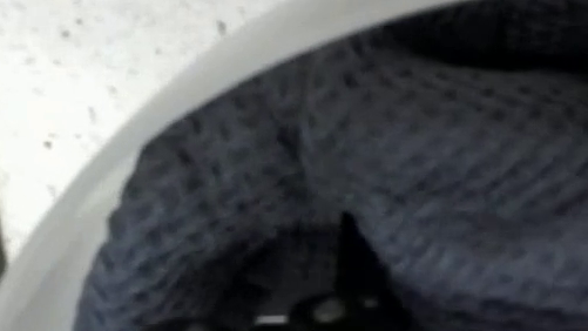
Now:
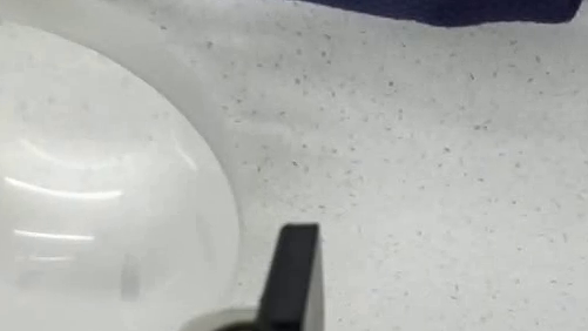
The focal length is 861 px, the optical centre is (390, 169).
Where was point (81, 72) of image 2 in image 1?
out of view
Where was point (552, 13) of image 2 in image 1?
out of view
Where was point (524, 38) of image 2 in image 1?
out of view
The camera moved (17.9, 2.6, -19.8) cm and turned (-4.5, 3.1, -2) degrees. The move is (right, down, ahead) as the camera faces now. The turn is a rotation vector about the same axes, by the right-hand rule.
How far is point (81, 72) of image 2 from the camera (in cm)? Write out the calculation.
Match in image 1: out of view, so can't triangulate
Depth by eye ≈ 40.1 cm
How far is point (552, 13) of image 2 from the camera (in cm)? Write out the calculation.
Match in image 1: out of view, so can't triangulate
Depth by eye ≈ 34.2 cm
